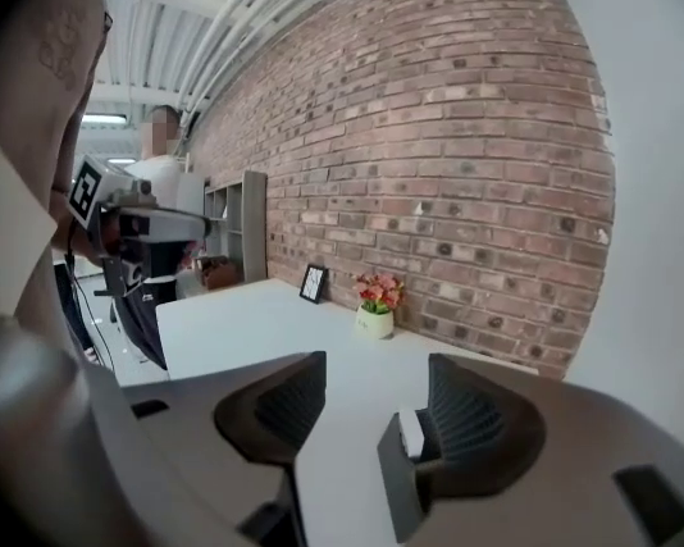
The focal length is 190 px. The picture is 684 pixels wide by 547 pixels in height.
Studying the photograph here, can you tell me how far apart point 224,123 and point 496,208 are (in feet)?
7.548

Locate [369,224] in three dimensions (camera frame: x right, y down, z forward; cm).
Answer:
(9.3, -16.8, 64.3)

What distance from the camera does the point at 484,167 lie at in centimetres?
37.3

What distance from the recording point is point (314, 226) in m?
0.826

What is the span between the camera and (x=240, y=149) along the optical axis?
124.2cm

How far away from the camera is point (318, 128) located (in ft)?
2.344

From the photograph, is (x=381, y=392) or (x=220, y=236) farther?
(x=220, y=236)

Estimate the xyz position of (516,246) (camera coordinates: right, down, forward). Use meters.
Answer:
(0.437, -0.064, 0.364)

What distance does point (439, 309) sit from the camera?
0.537 metres

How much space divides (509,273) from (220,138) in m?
2.428

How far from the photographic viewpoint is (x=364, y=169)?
0.613 meters

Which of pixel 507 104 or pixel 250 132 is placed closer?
pixel 507 104

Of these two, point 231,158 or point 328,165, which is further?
point 231,158

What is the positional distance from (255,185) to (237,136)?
0.758m

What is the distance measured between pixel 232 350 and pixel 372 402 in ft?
1.369

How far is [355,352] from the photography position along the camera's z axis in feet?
1.748

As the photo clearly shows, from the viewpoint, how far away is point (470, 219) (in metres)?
0.430
